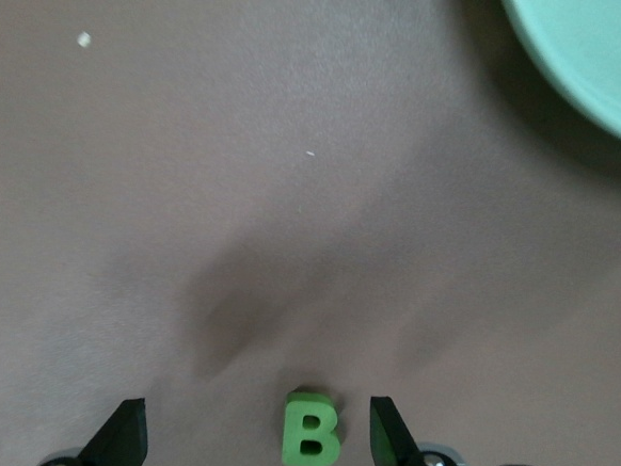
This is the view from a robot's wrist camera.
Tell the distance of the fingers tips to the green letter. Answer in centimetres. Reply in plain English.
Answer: It's 3.4 centimetres.
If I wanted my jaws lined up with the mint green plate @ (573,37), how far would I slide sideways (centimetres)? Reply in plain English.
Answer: Just about 11.8 centimetres to the right.
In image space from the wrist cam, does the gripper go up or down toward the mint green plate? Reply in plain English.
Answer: Needs to go up.
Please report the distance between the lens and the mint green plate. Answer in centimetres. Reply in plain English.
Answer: Close to 15.2 centimetres.
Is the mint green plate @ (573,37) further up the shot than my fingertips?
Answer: Yes.
